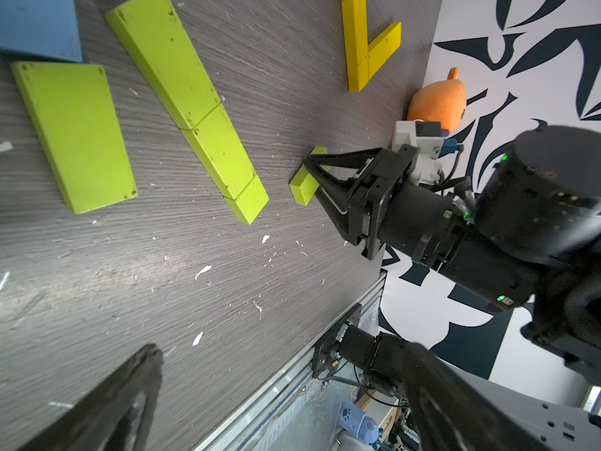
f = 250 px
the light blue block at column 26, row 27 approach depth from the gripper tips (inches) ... 2.1
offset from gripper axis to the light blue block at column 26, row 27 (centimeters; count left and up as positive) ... +9.5, +10.5
